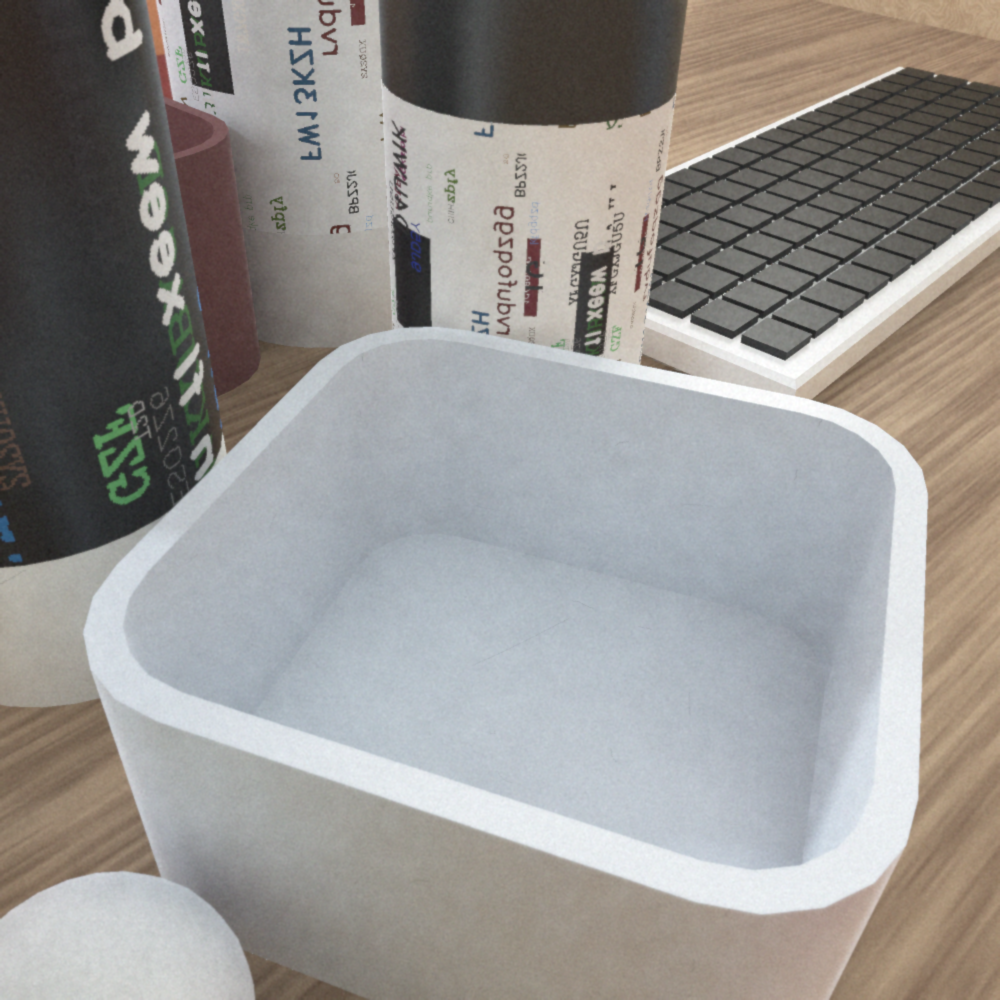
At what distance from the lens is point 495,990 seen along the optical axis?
0.148 meters

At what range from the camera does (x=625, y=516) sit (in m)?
0.232

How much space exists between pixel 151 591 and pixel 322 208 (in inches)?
6.93

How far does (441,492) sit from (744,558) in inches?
2.94

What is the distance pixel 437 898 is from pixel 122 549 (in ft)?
0.326

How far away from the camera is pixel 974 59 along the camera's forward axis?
644 mm

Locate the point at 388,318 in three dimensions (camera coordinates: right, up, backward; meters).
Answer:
(-0.038, 0.061, -0.335)

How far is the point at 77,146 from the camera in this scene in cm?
15.5

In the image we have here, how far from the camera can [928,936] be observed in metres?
0.177

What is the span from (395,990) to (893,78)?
1.789 ft

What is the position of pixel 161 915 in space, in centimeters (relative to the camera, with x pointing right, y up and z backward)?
(-4.6, -5.7, -13.6)

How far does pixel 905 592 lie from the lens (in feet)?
0.525

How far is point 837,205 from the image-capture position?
0.399 meters

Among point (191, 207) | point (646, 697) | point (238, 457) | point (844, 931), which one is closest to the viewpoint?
point (844, 931)

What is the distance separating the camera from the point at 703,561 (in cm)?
23.2

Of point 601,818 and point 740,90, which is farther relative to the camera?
point 740,90

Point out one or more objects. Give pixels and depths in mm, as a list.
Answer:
- bin (535,662): 222 mm
